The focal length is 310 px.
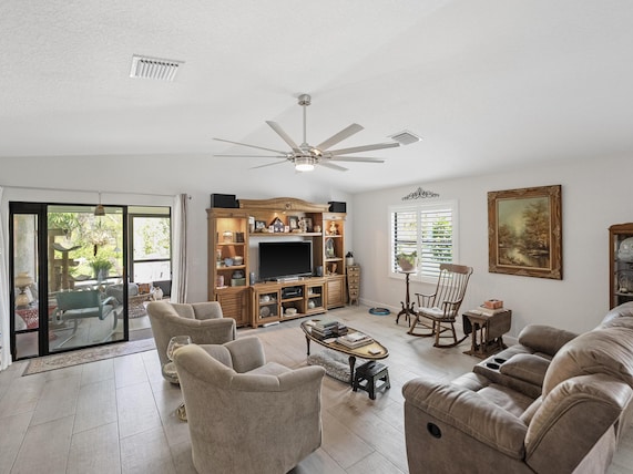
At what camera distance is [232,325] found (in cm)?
338

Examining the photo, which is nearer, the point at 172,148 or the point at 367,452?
the point at 367,452

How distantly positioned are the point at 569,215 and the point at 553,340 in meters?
2.00

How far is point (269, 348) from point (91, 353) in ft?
7.86

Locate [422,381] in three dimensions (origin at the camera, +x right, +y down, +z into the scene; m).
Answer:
(0.66, 0.90, 1.96)

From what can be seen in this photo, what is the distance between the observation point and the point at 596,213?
3812 mm

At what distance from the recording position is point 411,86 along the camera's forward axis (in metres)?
2.87

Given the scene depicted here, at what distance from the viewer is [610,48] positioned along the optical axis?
2138 mm

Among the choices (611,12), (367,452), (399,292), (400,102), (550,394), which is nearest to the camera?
(550,394)

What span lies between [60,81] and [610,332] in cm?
364

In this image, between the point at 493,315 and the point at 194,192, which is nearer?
the point at 493,315

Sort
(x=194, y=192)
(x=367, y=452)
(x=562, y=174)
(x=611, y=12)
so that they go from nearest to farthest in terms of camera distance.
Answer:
(x=611, y=12), (x=367, y=452), (x=562, y=174), (x=194, y=192)

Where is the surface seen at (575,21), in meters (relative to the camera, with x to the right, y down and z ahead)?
(1.58, -1.31, 1.94)

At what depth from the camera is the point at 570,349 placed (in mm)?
1717

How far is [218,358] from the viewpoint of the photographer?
2.52 meters

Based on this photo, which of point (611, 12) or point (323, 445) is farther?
point (323, 445)

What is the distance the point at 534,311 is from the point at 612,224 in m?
1.43

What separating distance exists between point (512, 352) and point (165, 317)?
3.39m

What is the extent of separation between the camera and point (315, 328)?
12.0ft

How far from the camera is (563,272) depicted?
410 cm

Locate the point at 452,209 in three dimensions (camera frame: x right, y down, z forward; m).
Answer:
(2.28, -0.46, 5.31)

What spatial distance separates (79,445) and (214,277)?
2.98 metres

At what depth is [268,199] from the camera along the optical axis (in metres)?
5.79
